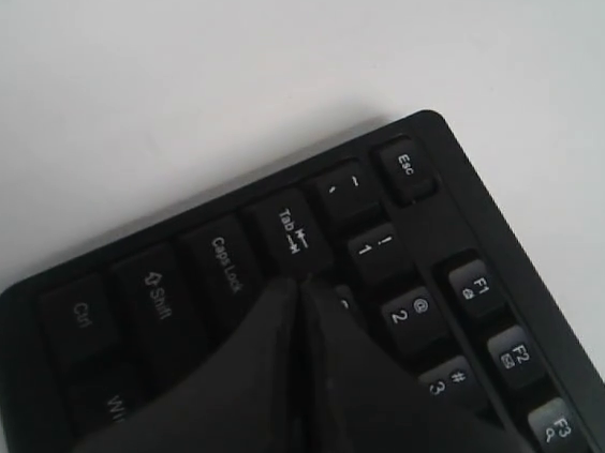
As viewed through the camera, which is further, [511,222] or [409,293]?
[511,222]

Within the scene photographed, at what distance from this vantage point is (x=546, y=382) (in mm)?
140

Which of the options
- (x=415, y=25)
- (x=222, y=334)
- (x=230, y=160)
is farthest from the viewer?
(x=415, y=25)

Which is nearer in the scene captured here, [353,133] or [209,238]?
[209,238]

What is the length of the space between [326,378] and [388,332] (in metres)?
0.068

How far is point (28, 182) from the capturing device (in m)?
0.159

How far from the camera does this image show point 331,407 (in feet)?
0.216

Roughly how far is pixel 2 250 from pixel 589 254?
0.597 ft

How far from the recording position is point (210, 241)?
14.2 centimetres

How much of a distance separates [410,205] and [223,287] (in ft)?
0.187

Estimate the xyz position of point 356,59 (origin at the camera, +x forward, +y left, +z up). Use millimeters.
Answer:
(185, -19, 59)

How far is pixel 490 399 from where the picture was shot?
0.453ft

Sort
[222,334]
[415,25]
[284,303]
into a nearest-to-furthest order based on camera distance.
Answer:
[284,303]
[222,334]
[415,25]

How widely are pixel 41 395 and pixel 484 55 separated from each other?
0.178m

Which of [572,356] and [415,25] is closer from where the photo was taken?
[572,356]

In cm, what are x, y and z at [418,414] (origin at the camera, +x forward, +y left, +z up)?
(6.4, -1.4, -2.2)

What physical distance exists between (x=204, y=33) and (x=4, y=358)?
0.384 ft

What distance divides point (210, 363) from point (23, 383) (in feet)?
0.260

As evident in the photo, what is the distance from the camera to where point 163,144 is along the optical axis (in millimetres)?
168

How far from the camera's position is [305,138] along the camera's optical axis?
0.175 metres

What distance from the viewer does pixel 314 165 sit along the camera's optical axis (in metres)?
0.153

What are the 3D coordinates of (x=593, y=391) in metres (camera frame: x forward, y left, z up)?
(0.142, -0.075, -0.042)

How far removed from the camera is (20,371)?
0.438ft
